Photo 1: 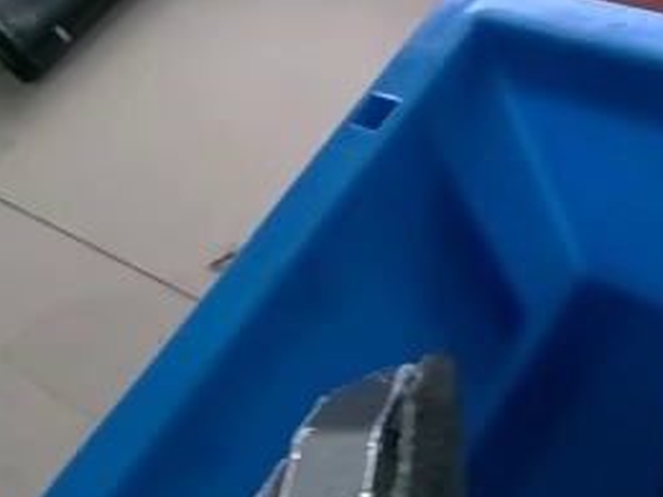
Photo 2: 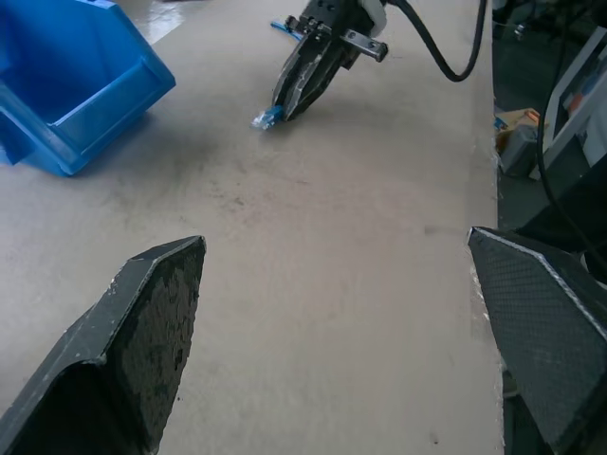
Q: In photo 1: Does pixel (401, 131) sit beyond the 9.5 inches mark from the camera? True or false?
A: false
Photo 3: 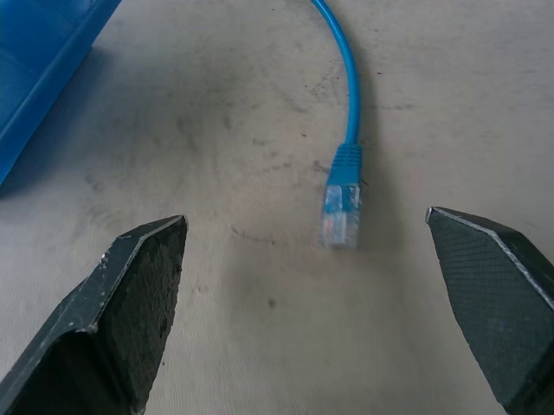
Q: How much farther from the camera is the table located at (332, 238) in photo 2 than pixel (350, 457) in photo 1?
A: 6.4 inches
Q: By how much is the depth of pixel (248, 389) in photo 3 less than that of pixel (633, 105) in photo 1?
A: 2.9 inches
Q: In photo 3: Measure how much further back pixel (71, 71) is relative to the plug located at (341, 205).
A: 1.1 inches
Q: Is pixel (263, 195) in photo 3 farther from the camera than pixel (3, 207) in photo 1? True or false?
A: false
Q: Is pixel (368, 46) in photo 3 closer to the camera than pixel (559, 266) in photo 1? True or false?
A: true
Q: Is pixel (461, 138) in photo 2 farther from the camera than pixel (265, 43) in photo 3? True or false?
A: true
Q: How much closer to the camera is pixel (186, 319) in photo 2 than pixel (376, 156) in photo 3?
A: 1.6 inches
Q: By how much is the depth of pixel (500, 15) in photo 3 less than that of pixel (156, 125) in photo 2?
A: 5.0 inches
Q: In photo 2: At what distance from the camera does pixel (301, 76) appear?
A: 11.4 inches
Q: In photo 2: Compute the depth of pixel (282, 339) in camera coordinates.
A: 7.5 inches
